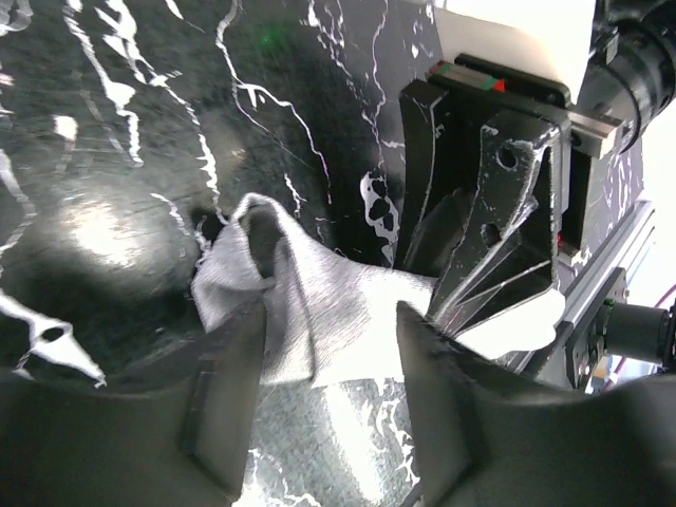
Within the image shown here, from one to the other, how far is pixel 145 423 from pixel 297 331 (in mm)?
96

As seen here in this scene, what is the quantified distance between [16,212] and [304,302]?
0.094 metres

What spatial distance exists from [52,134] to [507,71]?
0.153 meters

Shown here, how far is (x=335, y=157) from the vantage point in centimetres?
20.5

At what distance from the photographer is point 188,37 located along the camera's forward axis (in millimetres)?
153

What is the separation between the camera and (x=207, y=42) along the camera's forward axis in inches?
6.21

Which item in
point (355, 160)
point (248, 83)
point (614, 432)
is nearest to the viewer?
point (614, 432)

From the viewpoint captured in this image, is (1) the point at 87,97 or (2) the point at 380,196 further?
(2) the point at 380,196

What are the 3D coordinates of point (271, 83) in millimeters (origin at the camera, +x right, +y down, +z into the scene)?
(-29, -75, 178)

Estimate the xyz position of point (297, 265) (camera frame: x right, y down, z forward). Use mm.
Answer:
(-15, 3, 150)

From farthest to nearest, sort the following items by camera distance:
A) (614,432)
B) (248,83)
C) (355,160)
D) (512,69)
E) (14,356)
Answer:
(355,160)
(248,83)
(512,69)
(14,356)
(614,432)

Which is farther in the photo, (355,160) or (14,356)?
(355,160)

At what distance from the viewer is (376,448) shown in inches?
9.50

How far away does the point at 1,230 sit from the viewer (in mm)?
120

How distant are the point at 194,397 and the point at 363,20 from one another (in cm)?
20.6

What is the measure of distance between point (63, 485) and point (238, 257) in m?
0.117

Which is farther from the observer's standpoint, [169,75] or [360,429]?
[360,429]

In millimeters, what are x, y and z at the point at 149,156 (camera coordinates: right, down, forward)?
(-68, -36, 146)

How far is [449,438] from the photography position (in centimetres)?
8.0

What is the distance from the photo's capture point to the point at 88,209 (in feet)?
0.441

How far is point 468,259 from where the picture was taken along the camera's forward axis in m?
0.167

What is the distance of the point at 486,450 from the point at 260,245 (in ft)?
0.394

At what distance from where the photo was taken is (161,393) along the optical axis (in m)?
0.062
